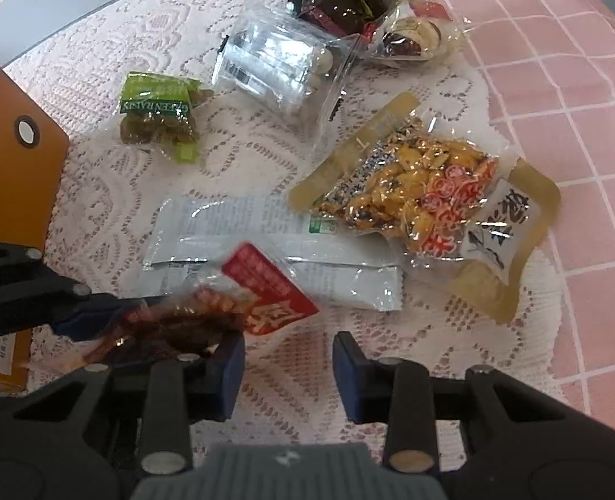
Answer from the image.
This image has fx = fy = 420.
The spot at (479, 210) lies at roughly 18 centimeters from the camera.
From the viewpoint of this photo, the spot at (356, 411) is 10 centimeters away.
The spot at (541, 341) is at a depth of 16 centimeters.
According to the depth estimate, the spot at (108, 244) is 24 centimeters from the camera.
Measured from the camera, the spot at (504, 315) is 17 centimeters away.
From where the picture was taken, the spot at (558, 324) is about 16 centimeters away.
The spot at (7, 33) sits 140 centimeters from the camera.
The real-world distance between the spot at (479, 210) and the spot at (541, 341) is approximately 6 centimeters.
